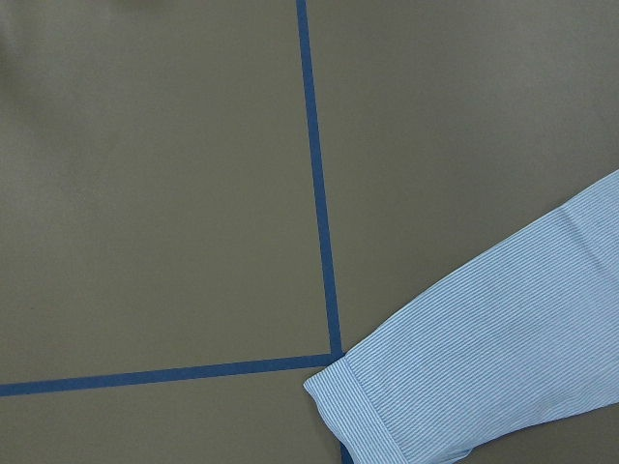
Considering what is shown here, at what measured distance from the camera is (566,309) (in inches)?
15.56

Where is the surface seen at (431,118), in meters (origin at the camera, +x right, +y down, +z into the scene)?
(0.118, -0.113, 0.437)

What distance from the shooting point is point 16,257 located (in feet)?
1.35

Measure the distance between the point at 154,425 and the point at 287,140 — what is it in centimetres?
28.0

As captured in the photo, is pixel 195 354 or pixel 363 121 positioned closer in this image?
pixel 195 354

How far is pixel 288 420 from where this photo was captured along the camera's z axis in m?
0.38

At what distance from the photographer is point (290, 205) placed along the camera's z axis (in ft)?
1.38

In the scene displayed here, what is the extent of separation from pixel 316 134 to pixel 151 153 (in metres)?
0.16

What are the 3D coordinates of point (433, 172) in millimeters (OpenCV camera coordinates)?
(117, -59, 425)

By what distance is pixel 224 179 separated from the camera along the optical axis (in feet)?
1.40

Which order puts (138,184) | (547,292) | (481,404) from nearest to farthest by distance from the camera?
1. (481,404)
2. (547,292)
3. (138,184)

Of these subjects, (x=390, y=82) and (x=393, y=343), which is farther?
(x=390, y=82)

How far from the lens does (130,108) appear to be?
0.44 meters

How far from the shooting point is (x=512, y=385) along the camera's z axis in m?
0.38

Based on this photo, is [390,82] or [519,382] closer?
[519,382]

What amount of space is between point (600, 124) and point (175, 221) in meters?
0.42

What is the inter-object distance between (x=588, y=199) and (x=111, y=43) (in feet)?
1.61

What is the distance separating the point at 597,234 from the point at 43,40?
1.894ft

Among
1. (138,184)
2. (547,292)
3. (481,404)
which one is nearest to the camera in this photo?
(481,404)

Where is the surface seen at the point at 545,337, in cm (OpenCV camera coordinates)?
(20.5, 9.0, 39.0)

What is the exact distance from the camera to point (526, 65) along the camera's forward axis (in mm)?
448

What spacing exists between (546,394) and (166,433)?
0.32 metres

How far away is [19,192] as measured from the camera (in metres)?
0.43
